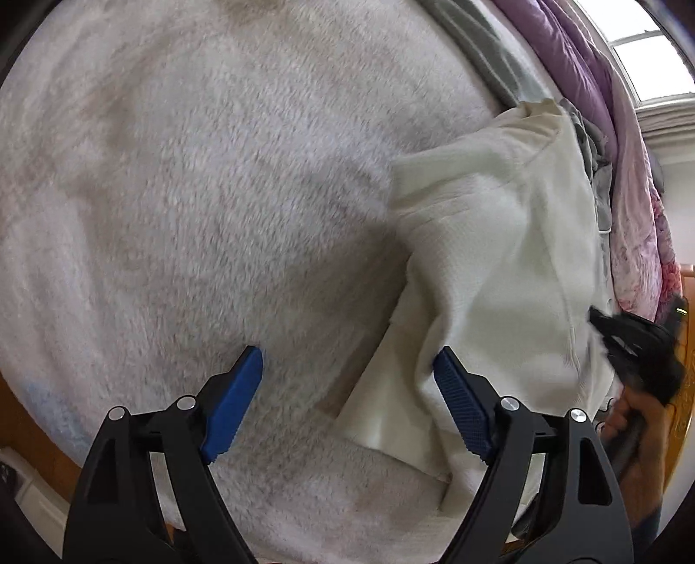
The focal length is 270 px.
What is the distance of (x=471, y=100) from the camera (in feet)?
0.606

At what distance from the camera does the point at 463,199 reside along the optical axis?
0.112 metres

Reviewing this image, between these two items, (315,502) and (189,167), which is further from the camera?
(315,502)

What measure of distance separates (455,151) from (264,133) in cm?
9.9

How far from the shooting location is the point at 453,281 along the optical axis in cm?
11.1

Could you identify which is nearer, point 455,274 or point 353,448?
point 455,274

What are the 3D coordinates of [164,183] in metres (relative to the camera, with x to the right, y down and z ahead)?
(-0.088, -0.048, 0.102)

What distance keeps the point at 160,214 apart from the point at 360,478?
207 mm

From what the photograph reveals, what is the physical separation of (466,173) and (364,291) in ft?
0.277

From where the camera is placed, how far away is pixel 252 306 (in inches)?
4.89

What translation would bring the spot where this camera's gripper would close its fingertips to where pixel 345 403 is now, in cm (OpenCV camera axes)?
(0.0, 3.7, 1.4)

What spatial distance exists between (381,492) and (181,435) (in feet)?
0.590

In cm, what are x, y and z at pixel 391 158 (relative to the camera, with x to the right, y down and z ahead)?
(2.8, -7.6, 15.2)

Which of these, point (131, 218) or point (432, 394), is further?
point (432, 394)

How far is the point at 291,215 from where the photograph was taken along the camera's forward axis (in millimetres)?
130

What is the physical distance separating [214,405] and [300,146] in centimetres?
12.7

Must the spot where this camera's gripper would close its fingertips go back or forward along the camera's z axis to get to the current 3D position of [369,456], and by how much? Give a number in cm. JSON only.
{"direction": "forward", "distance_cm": 2.4}

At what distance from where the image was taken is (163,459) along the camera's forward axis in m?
0.097

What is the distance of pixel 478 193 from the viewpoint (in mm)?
114

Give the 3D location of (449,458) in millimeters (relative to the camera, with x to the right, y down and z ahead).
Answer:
(77, 132, 156)

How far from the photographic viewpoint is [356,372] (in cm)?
14.7

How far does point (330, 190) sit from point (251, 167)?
0.044 m

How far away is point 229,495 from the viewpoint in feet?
0.381

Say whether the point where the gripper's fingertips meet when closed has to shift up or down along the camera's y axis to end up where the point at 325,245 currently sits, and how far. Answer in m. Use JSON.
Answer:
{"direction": "up", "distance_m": 0.053}

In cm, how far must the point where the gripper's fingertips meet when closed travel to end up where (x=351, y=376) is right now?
2.5
